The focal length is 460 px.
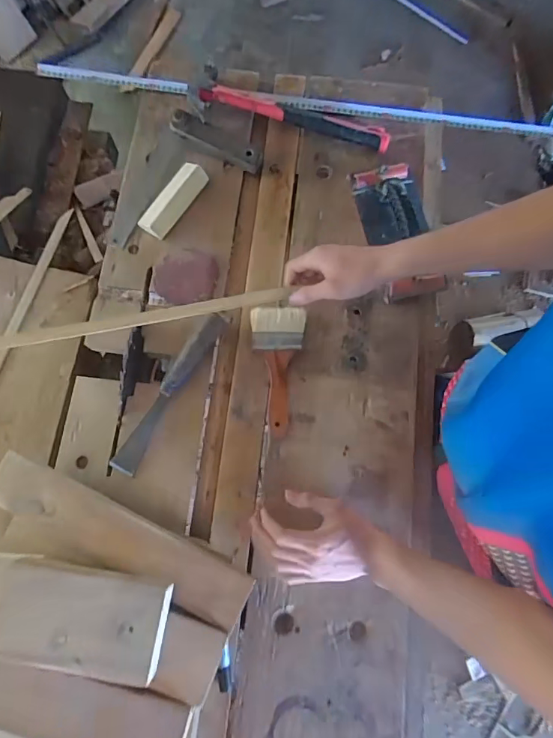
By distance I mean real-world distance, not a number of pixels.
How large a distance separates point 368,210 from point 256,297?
0.262 metres

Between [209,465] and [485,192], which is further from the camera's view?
[485,192]

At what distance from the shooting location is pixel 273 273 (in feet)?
2.237

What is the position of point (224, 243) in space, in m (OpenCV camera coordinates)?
(-0.081, -0.196, 0.713)

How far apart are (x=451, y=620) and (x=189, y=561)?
28.6 centimetres

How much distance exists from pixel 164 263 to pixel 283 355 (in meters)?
0.236

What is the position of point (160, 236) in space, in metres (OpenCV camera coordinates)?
(-0.178, -0.205, 0.701)

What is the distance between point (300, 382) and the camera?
64.9 centimetres

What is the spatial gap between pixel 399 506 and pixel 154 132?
2.230 ft

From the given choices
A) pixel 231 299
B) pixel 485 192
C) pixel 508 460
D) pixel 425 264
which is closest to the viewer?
pixel 508 460

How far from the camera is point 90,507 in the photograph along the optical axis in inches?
21.55

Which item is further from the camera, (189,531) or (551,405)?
(189,531)

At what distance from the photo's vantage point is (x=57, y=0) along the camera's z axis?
2052 millimetres

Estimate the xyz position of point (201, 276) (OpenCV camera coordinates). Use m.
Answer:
(-0.112, -0.141, 0.687)

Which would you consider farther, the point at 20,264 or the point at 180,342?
the point at 20,264

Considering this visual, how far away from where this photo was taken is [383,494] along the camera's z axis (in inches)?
23.93

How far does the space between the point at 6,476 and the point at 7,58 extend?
2.161 metres

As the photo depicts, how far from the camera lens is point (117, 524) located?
21.26 inches

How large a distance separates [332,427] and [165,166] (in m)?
0.493

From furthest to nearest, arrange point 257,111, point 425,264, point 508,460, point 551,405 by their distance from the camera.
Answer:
point 257,111 → point 425,264 → point 508,460 → point 551,405

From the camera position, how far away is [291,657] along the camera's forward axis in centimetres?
56.6

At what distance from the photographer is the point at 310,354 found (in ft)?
2.157

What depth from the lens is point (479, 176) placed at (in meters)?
1.839
